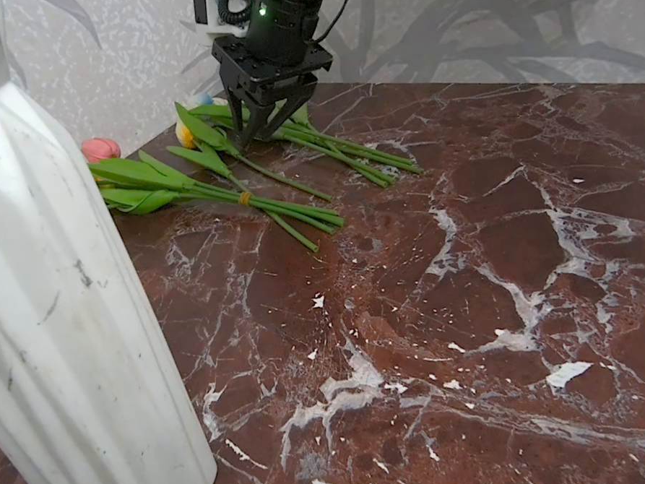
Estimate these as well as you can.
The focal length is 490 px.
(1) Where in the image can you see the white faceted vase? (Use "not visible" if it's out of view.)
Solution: (x=11, y=274)
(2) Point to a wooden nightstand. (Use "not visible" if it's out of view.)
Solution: not visible
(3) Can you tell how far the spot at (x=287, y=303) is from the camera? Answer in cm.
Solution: 37.7
